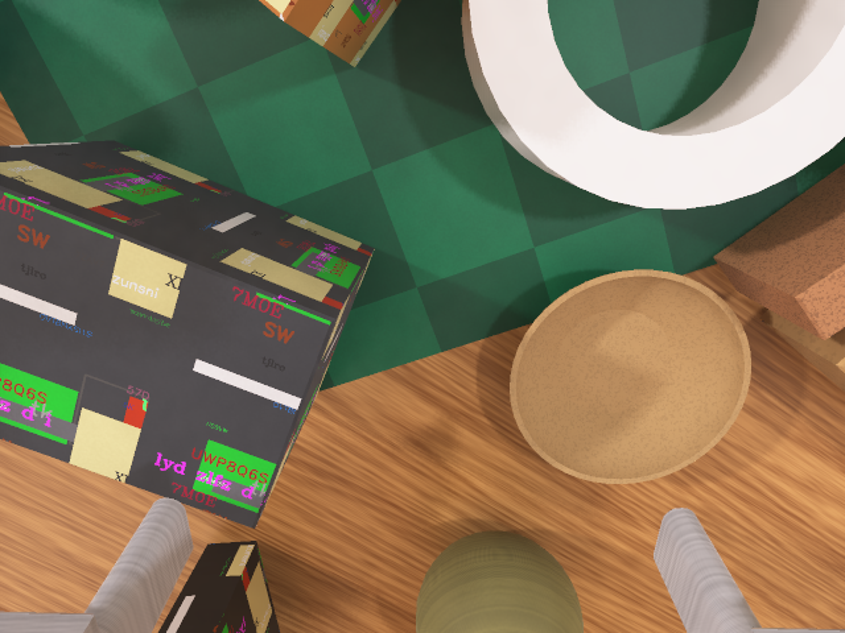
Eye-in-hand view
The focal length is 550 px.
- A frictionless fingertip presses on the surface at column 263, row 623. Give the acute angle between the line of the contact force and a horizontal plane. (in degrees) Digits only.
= 0
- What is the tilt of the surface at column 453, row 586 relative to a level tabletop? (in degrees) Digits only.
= 75
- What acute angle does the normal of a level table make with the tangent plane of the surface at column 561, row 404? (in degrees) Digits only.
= 55
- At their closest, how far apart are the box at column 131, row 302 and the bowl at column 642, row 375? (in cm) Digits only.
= 6.0
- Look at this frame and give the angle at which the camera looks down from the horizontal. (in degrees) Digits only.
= 71
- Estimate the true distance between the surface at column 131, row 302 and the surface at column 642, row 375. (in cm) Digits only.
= 17.9
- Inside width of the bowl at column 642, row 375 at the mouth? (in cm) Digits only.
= 8.0
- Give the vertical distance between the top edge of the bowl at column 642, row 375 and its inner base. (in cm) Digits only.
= 1.9
